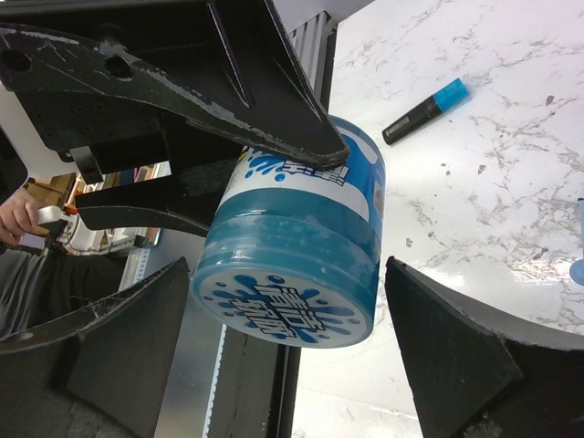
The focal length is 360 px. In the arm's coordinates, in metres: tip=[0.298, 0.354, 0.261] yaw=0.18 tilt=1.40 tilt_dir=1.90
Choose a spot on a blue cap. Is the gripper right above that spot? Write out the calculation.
Blue cap: pixel (454, 91)
Where the gripper would land: (285, 269)
Offset right in the image ~ 0.049 m
Offset up in the image ~ 0.259 m
Image right, in the arm's axes = (cos(yaw), sin(yaw)) = (cos(0.18), sin(0.18)) = (0.984, 0.179)
Image up, in the arm's axes = (-sin(yaw), cos(yaw)) = (-0.179, 0.984)
Move = offset right * image right + offset up * image up = 0.049 * (0.984, 0.179) + 0.259 * (-0.179, 0.984) = (0.002, 0.264) m
Goal = tip + move = (0.298, 0.354) + (0.002, 0.264) = (0.300, 0.618) m
Distance to move = sqrt(0.002**2 + 0.264**2) = 0.264 m
Lined up (within 0.02 m)? 0.264 >= 0.02, so no
